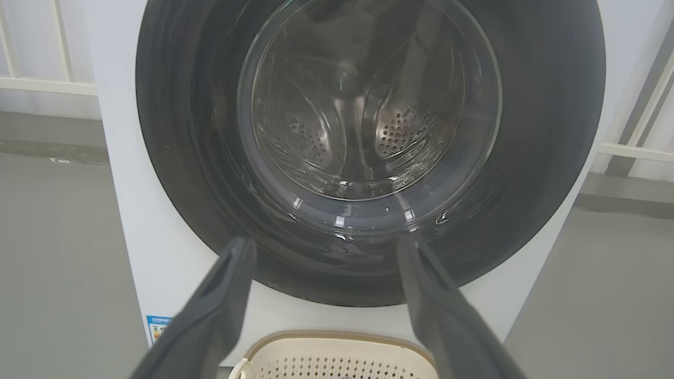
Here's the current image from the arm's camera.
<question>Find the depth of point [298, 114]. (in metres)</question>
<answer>0.435 metres</answer>
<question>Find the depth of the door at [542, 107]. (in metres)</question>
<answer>0.370 metres</answer>
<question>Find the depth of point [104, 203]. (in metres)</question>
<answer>1.004 metres</answer>
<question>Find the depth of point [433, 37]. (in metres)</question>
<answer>0.383 metres</answer>
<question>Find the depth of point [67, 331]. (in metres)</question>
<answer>0.646 metres</answer>
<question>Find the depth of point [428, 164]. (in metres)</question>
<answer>0.469 metres</answer>
